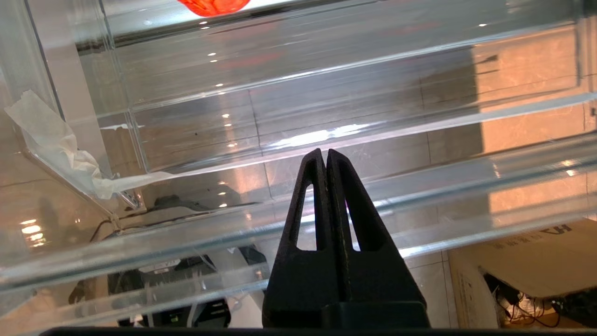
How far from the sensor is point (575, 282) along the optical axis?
768 mm

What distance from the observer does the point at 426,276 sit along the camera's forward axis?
1164mm
